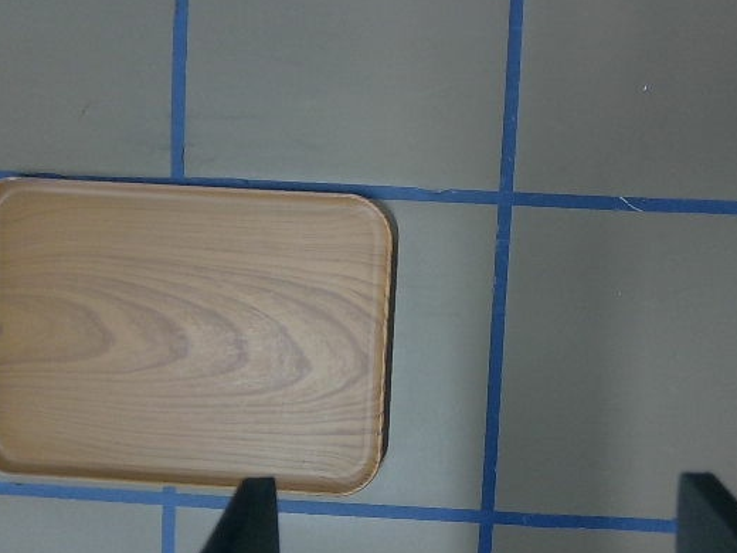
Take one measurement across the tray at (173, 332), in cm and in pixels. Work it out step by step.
Real size ≈ 22.5 cm
Opposite edges: (172, 482), (186, 187)
Size in pixels = √((186 - 172)² + (482 - 187)²) = 295 px
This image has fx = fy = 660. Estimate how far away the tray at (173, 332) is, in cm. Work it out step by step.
Depth = focal length · real size / size in pixels = 660 · 22.5 / 295 = 50.3 cm
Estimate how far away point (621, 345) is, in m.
0.491
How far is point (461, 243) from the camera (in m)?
0.489
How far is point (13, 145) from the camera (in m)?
0.492
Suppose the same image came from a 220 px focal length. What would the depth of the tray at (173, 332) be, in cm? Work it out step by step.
Depth = focal length · real size / size in pixels = 220 · 22.5 / 295 = 16.8 cm
